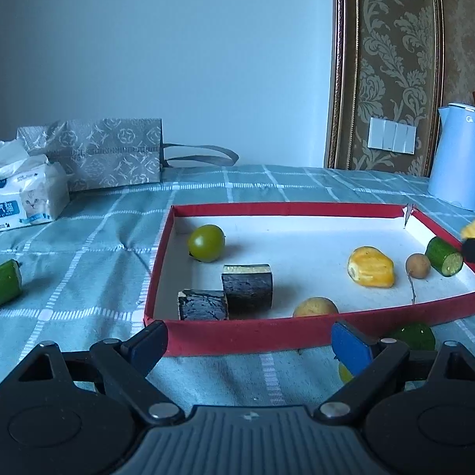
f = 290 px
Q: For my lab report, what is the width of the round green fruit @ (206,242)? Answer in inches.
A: Looks like 1.4 in.
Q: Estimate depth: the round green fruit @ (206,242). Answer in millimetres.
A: It's roughly 264 mm from the lens.
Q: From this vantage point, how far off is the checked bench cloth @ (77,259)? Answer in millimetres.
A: Roughly 272 mm.
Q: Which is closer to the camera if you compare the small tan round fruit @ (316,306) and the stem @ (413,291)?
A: Closer: the small tan round fruit
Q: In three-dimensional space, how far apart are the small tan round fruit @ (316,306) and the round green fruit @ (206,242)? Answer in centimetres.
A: My estimate is 12.2 cm.
